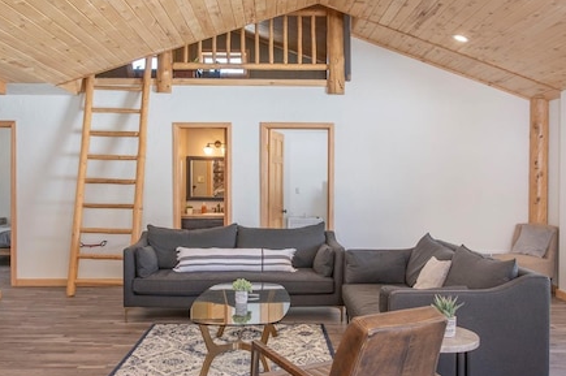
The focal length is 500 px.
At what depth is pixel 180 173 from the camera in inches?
257

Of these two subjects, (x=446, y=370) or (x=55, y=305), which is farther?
(x=55, y=305)

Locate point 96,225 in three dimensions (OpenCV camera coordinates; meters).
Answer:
(-2.40, 0.49, 6.46)

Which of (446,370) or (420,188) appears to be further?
(420,188)

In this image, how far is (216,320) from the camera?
10.8ft

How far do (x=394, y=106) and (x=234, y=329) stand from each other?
365cm

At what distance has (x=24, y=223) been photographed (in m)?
6.44

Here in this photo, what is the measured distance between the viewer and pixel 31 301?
222 inches

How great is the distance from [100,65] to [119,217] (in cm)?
193

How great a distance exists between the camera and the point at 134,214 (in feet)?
20.0

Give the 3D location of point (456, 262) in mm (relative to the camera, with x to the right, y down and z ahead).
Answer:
(1282, 549, 3696)

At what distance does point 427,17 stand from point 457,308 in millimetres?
3367

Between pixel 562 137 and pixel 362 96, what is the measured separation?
241cm

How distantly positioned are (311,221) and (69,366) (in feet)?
19.0

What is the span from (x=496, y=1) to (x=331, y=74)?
2.49 metres

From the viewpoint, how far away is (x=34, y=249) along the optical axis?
21.1 ft

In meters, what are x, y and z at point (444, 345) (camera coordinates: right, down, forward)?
(0.79, 0.77, 2.43)

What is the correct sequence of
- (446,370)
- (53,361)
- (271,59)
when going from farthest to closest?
1. (271,59)
2. (53,361)
3. (446,370)

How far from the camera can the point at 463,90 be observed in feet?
21.3

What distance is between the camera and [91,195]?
6474 millimetres

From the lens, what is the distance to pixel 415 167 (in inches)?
256

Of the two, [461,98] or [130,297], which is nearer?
[130,297]

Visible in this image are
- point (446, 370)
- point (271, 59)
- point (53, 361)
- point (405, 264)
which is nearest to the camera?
point (446, 370)
